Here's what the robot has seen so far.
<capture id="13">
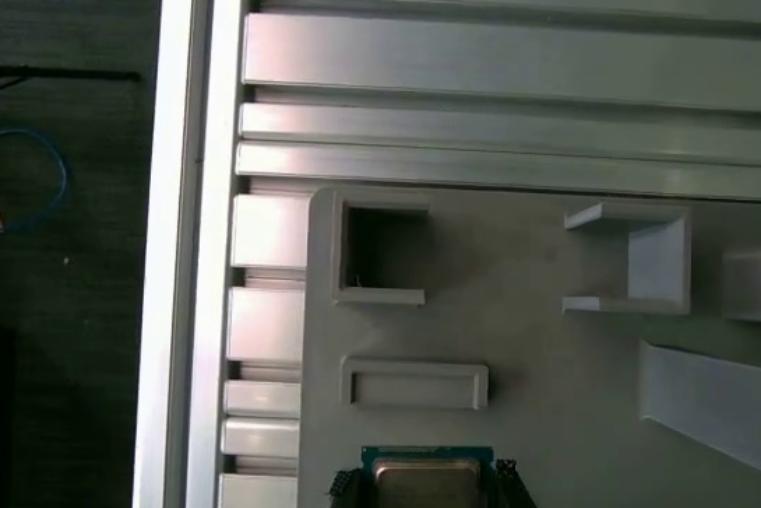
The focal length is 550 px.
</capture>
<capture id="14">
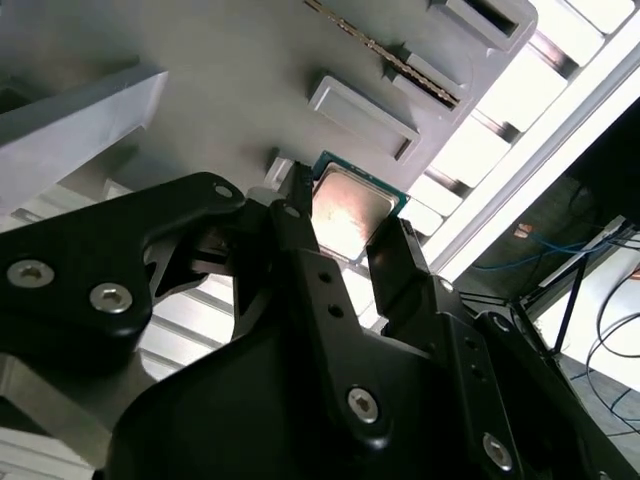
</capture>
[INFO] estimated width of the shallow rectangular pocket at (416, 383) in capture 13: 1.9cm
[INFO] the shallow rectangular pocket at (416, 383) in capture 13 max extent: 5.8cm
